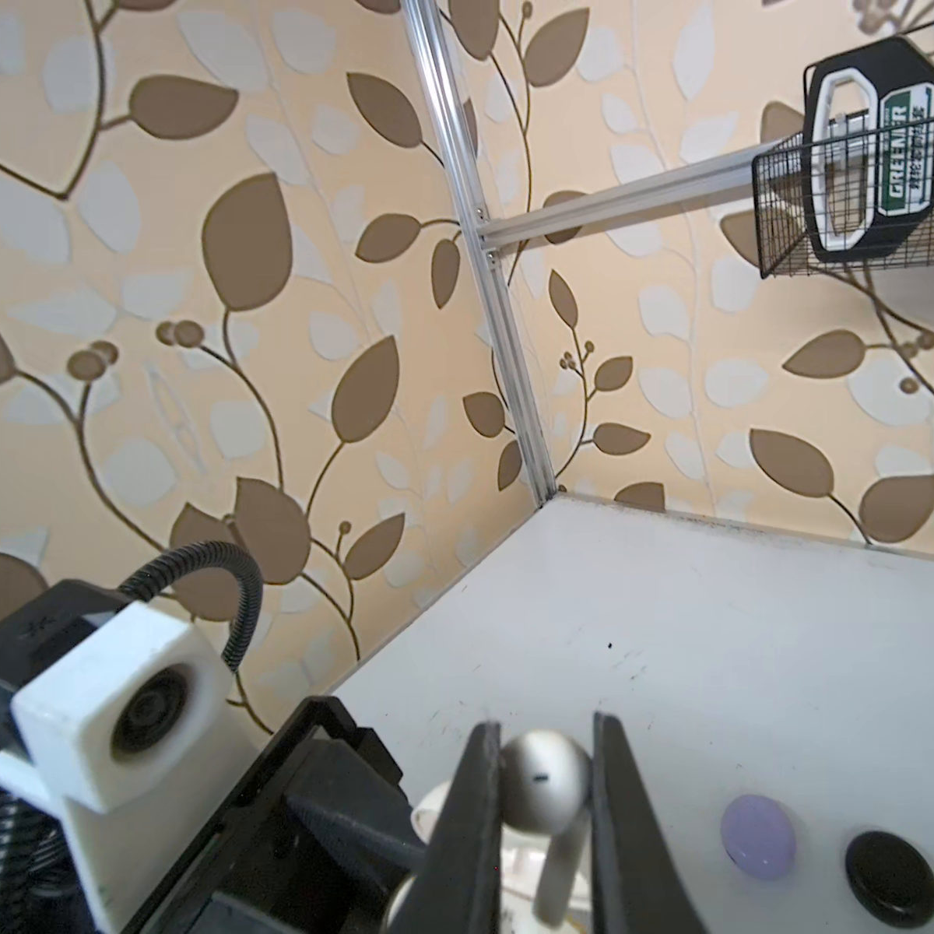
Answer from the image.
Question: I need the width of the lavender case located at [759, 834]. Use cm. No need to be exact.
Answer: 5

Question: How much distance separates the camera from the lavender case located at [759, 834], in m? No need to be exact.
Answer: 0.37

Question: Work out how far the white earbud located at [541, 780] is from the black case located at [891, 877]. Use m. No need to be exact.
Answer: 0.38

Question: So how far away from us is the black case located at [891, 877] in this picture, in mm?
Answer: 327

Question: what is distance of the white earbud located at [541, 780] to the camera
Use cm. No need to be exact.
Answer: 8

